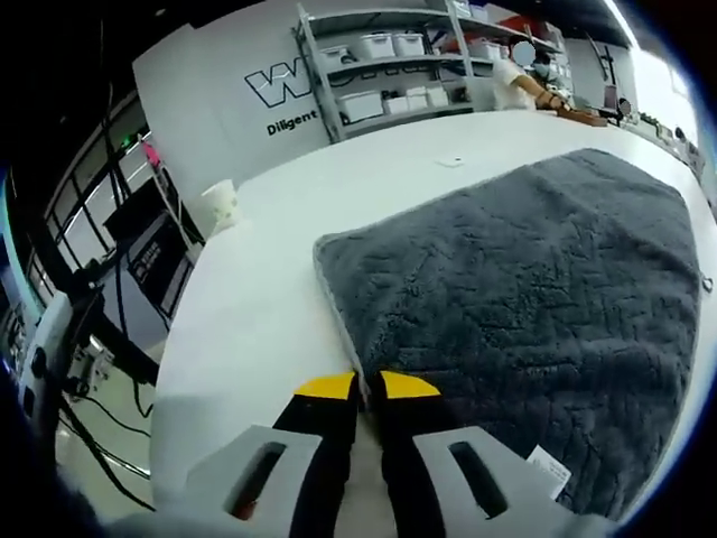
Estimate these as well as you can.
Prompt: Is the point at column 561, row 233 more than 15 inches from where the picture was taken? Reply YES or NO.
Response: NO.

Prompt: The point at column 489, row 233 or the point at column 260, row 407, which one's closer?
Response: The point at column 260, row 407.

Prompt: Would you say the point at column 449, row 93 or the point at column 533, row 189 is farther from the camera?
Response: The point at column 449, row 93.

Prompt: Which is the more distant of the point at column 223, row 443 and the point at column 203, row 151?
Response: The point at column 203, row 151.

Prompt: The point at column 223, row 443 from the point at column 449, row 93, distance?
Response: ~129.0 inches.

